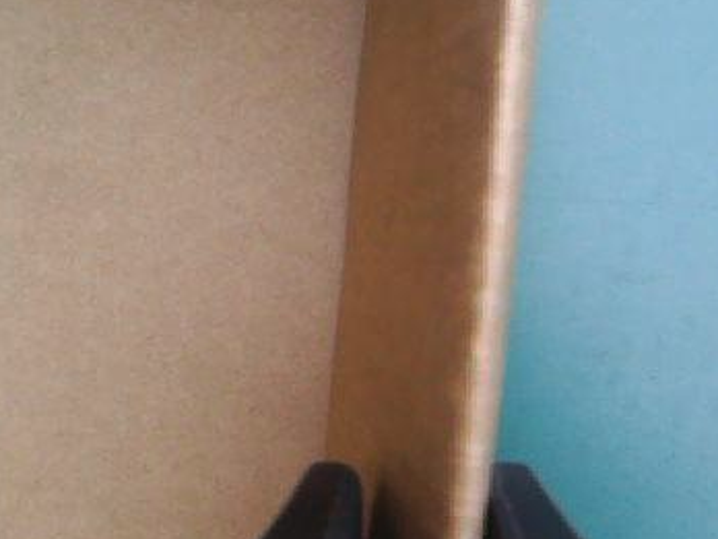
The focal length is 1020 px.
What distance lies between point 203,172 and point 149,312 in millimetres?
28

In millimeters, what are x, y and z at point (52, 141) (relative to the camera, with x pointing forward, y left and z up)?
(193, 57, 24)

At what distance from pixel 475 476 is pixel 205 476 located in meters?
0.107

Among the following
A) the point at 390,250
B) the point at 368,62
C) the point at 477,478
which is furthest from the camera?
the point at 368,62

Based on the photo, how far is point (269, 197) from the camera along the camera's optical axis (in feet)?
0.619

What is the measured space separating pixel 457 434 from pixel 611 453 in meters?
0.113

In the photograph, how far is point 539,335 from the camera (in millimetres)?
200

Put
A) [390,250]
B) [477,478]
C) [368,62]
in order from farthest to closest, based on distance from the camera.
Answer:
[368,62] → [390,250] → [477,478]

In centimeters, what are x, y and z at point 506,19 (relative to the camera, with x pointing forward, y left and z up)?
(8.9, -1.3, 2.2)

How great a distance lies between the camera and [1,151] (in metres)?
0.194

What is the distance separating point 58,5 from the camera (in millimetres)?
191

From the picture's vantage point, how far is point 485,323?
0.299 feet

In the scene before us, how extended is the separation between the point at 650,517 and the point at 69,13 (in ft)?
0.476

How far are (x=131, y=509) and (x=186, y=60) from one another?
3.29 inches

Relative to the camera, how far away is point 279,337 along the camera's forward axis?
18.9 cm

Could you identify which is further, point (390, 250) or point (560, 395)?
point (560, 395)

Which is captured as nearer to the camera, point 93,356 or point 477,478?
point 477,478

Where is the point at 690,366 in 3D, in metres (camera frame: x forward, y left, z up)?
(0.197, -0.065, -0.019)

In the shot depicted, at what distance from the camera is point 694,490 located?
0.195 m

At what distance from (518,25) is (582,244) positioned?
0.117 m

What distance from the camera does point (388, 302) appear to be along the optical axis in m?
0.134

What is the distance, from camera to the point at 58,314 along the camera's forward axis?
0.635ft

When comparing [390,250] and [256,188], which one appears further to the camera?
[256,188]
